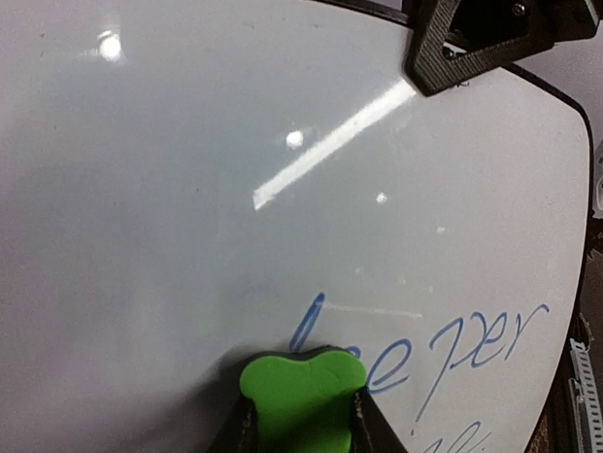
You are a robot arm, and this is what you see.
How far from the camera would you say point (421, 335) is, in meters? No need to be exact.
0.12 m
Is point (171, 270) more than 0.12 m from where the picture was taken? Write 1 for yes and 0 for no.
0
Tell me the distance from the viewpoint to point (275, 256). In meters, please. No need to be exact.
0.10 m
